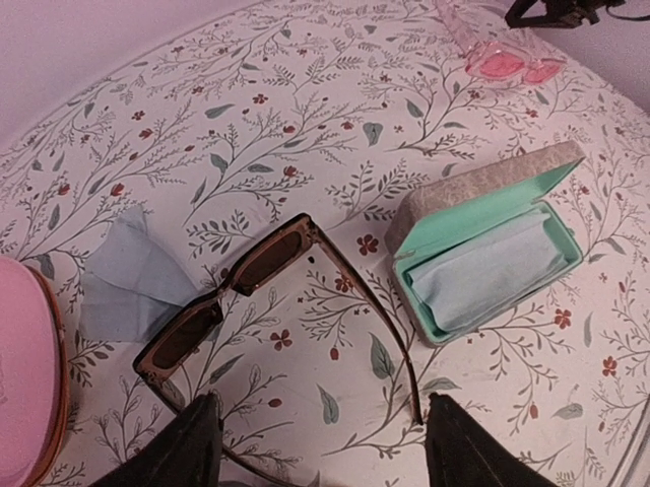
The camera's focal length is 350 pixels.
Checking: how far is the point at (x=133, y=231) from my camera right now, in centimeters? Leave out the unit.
24.0
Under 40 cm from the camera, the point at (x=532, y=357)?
yes
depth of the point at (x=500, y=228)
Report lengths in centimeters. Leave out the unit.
24.2
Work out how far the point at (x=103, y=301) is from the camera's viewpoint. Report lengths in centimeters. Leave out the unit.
22.5
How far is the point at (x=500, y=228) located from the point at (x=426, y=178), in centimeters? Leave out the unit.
7.9
